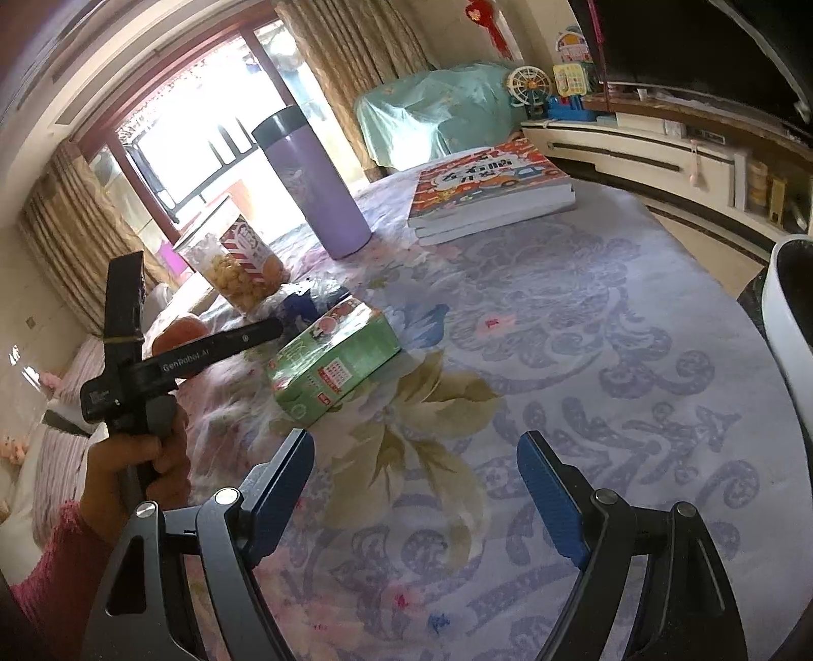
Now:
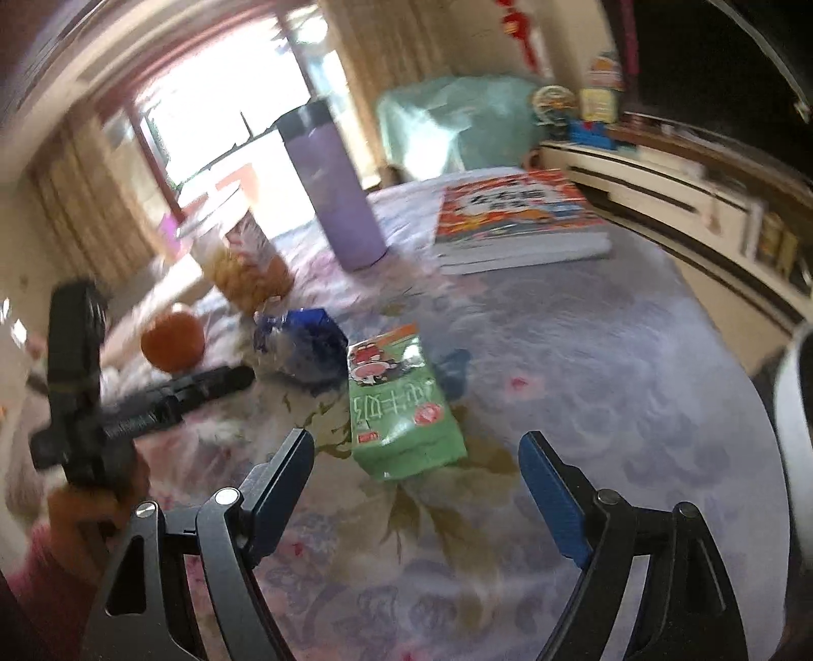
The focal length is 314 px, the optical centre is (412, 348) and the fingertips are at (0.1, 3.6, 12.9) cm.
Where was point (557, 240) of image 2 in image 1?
[523, 198]
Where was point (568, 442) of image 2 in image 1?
[541, 365]
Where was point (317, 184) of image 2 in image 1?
[297, 183]
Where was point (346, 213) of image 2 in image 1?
[331, 209]
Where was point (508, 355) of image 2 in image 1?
[483, 302]
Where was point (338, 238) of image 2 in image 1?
[324, 231]
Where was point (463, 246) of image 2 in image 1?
[435, 216]
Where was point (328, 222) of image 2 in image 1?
[313, 218]
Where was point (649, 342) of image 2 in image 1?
[617, 272]
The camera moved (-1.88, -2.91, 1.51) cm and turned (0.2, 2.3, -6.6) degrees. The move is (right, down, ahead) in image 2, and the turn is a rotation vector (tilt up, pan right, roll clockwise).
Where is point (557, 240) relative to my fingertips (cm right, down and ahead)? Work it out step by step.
Match in image 1: (523, 198)
Lens distortion: large, but it mostly cancels out here
Without the rotation = (523, 198) rotated by (-0.2, -2.3, 6.6) degrees = (525, 214)
Parallax in x = 525 − 557 = -32 px
Pixels from centre = 525 − 412 = 113 px
Depth = (focal length × move right − pixels from centre × move ahead) / parallax = (314 × (-1.88) − 113 × 1.51) / (-32) = (-590.32 − 170.63) / (-32) = -760.95 / (-32) = 23.8 cm
Right of the camera ≈ 12.5 cm
Down from the camera ≈ -9.3 cm
Offset = (right, down, depth) − fingertips = (12.5, -9.3, 23.8) − (0.1, 3.6, 12.9) = (12.4, -12.9, 10.9) cm
Between the fingers? no
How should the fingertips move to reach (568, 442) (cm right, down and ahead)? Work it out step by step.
Match in image 1: (541, 365)
Lens distortion: too large to triangulate
Depth by eye ≈ 13.5 cm
Right of the camera ≈ 7.6 cm
Down from the camera ≈ 4.6 cm
Offset = (right, down, depth) − fingertips = (7.6, 4.6, 13.5) − (0.1, 3.6, 12.9) = (7.5, 1.0, 0.6) cm
Between the fingers? no
